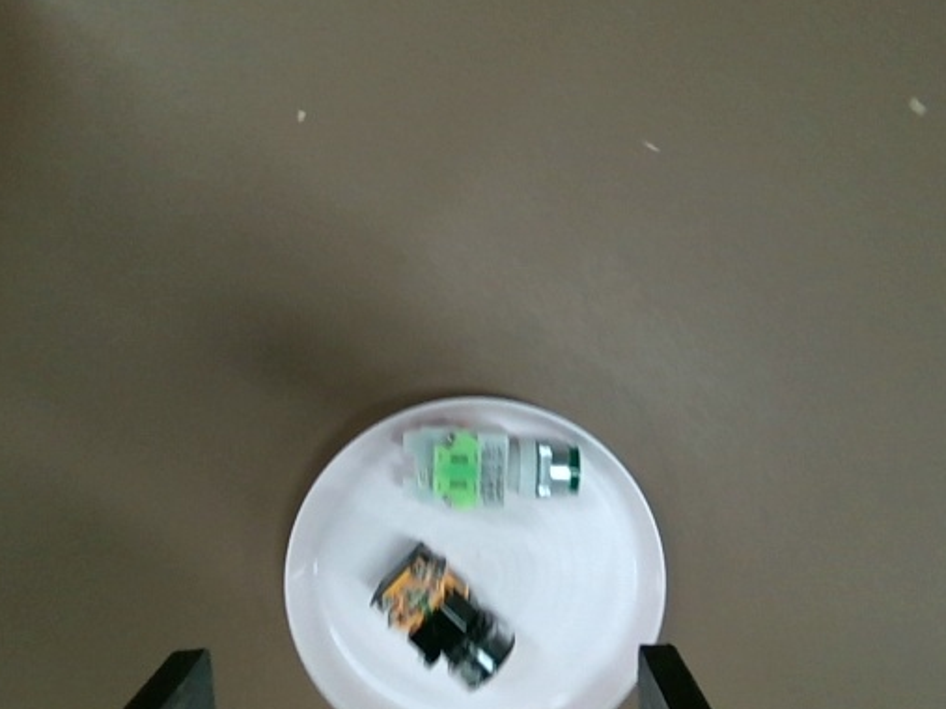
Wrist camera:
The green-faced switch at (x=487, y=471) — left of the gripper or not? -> no
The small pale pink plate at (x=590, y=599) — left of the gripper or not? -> no
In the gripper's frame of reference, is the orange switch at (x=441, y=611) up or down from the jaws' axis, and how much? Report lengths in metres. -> down: 0.060 metres
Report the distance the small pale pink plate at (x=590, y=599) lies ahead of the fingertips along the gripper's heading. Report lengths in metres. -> 0.192 metres
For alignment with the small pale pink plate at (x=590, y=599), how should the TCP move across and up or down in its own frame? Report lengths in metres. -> right: 0.072 metres / down: 0.065 metres
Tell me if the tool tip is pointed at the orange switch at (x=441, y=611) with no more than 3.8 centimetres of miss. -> no
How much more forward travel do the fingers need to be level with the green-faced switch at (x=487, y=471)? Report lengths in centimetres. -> 16.8 centimetres
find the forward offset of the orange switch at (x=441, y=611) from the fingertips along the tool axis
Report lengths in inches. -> 6.6 inches
